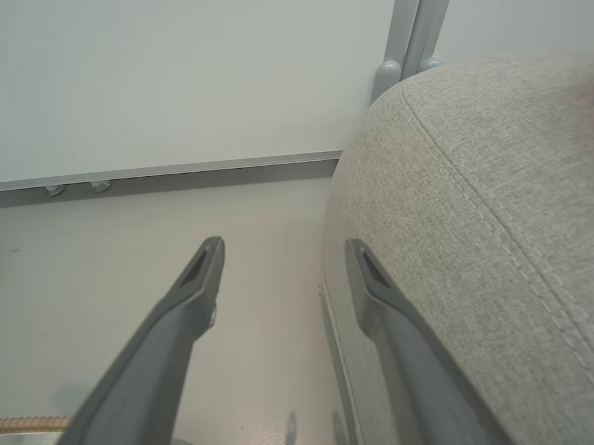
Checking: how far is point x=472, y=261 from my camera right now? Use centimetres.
13
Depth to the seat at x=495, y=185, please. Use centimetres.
14
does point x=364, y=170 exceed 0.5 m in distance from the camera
No.
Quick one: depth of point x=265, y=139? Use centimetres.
52
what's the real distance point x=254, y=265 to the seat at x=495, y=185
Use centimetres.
38
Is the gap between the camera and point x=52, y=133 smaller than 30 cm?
No.
